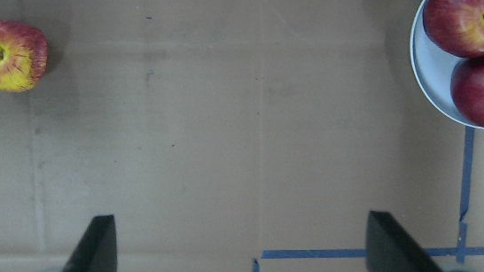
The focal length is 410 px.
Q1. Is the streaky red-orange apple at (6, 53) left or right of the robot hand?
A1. left

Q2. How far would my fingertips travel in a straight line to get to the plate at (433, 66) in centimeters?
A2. 36.3 centimeters

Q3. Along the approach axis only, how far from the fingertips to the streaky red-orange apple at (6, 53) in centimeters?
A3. 22.2 centimeters

